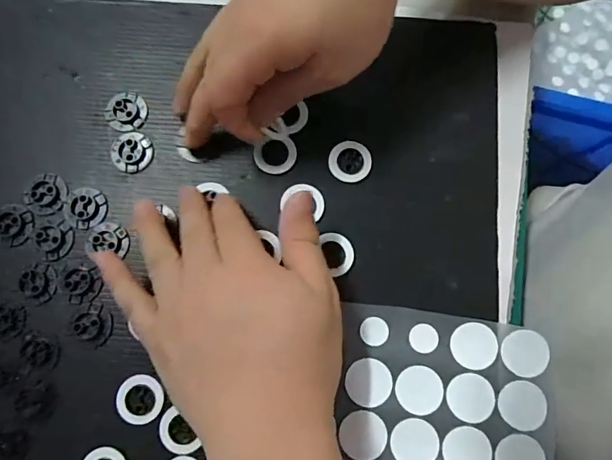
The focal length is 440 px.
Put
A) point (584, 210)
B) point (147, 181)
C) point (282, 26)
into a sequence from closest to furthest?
point (282, 26) → point (147, 181) → point (584, 210)

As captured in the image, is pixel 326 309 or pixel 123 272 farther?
pixel 123 272

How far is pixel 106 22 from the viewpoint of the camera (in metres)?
0.319

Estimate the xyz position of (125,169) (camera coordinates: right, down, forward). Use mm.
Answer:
(-122, -41, 295)

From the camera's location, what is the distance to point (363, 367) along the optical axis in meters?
0.269

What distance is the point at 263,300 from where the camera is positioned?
0.689 ft

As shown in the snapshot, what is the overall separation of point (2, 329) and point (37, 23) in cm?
21.6

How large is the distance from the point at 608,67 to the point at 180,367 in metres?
0.800

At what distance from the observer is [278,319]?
204 mm

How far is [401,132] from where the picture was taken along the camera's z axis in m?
0.306

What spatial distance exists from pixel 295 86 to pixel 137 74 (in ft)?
0.466

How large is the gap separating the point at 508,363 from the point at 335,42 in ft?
0.695

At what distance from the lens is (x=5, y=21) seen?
0.320 meters

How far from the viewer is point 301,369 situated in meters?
0.196

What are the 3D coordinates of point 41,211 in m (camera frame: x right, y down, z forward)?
(-0.175, -0.012, 0.290)

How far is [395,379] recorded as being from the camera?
10.54 inches

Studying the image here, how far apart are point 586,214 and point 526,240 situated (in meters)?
0.108

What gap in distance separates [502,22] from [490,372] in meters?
0.244

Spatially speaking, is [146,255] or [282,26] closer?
[282,26]

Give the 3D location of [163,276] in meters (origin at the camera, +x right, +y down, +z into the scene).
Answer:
(-0.077, 0.025, 0.238)

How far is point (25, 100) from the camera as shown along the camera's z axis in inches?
12.16

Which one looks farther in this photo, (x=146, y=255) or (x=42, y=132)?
(x=42, y=132)

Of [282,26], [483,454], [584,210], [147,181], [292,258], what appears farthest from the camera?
[584,210]
